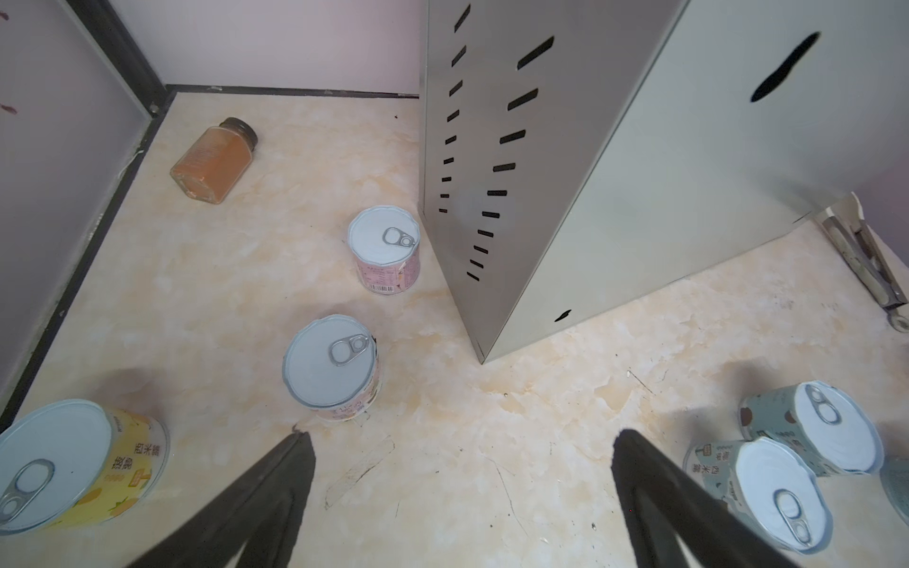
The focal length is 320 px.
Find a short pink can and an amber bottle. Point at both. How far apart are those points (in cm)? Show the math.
Short pink can: pixel (383, 233), depth ≈ 33.5 cm
Amber bottle: pixel (209, 168), depth ≈ 37.6 cm
Gap across the image ≈ 22.9 cm
Depth gap = 37.6 − 33.5 = 4.1 cm
Straight-line distance = √(gap across the image² + depth gap²) = √(22.9² + 4.1²) = 23.3 cm
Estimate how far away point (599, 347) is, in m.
0.36
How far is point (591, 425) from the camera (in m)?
0.32
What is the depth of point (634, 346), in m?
0.37
